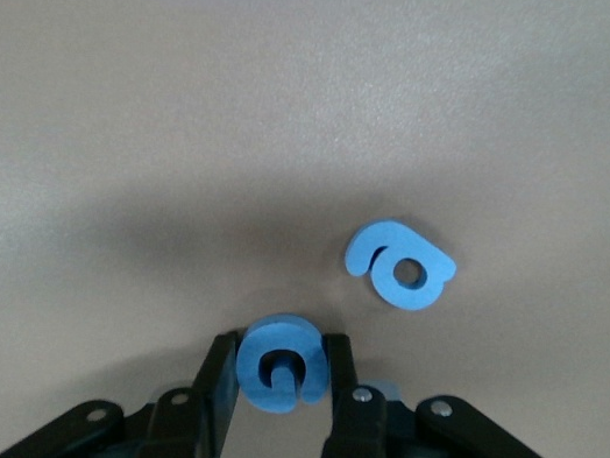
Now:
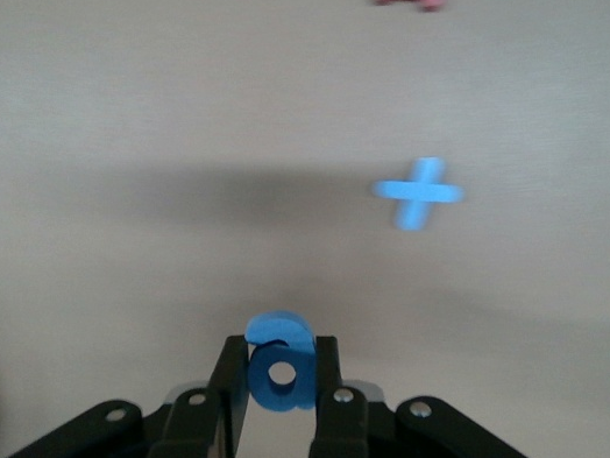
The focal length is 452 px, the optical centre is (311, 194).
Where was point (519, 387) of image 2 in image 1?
[171, 350]
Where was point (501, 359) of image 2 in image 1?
[131, 323]
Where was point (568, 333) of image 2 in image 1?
[196, 251]
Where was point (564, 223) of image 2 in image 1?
[123, 105]
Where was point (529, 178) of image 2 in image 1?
[54, 63]
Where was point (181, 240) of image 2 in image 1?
out of view
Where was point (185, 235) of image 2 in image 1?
out of view
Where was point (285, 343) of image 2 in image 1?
moved
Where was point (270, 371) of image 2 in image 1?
moved
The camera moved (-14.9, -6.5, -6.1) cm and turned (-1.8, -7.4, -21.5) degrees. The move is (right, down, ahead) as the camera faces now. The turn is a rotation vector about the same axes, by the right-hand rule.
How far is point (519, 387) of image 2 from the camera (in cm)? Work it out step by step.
Match in image 1: (171, 350)
Lens distortion: small
With the camera's turn undone = (171, 350) rotated by (1.8, 7.4, 21.5) degrees = (190, 281)
Disparity in x = 190 − 519 = -329 px
Pixels from centre = 190 − 311 = -121 px
Depth = (focal length × move right − pixels from centre × move ahead) / disparity = (452 × (-14.9) − (-121) × (-6.1)) / (-329) = (-6734.8 − 738.1) / (-329) = -7472.9 / (-329) = 22.7 cm
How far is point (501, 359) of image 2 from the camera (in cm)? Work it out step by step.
Match in image 1: (131, 323)
Lens distortion: small
With the camera's turn undone = (131, 323) rotated by (1.8, 7.4, 21.5) degrees = (166, 242)
Disparity in x = 166 − 501 = -335 px
Pixels from centre = 166 − 311 = -145 px
Depth = (focal length × move right − pixels from centre × move ahead) / disparity = (452 × (-14.9) − (-145) × (-6.1)) / (-335) = (-6734.8 − 884.5) / (-335) = -7619.3 / (-335) = 22.7 cm
